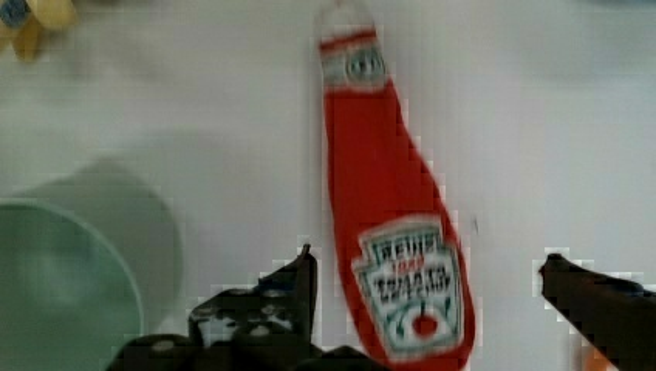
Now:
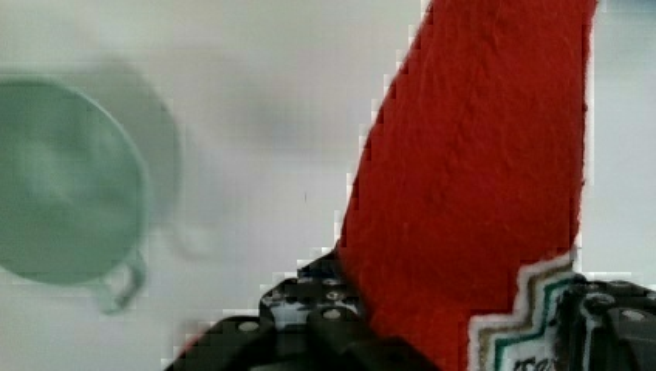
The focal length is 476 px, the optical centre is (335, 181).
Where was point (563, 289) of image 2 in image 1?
on the gripper
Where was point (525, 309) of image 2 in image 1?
moved
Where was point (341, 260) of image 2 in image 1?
on the gripper
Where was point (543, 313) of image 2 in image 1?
moved
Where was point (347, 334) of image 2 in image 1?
on the gripper
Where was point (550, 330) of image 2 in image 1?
moved
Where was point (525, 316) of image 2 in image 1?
moved
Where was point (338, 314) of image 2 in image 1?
on the gripper
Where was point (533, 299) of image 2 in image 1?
moved
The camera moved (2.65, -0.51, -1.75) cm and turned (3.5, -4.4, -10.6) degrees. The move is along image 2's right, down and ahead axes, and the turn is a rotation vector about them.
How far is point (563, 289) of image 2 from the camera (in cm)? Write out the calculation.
In image 1: it moves with the camera, so can't triangulate
Depth ≈ 12.5 cm
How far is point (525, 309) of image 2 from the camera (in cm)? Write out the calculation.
In image 1: it moved, so can't triangulate
Depth ≈ 12.0 cm
